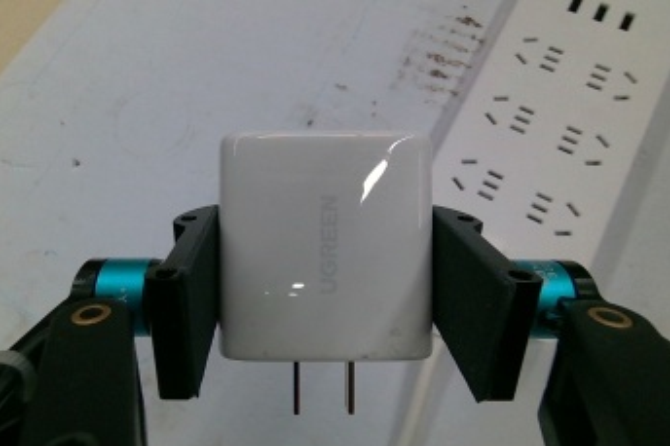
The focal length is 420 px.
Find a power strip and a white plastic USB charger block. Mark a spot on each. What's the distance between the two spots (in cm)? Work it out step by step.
Power strip: at (538, 156), depth: about 21.1 cm
White plastic USB charger block: at (326, 215), depth: about 7.8 cm
Difference across the image: about 12.6 cm
Depth difference = 21.1 - 7.8 = 13.3 cm
Straight-line distance = sqrt(difference across the image^2 + depth difference^2) = sqrt(12.6^2 + 13.3^2) = 18.3 cm
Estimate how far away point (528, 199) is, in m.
0.205
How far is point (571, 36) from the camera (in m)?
0.230
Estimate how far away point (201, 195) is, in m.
0.251
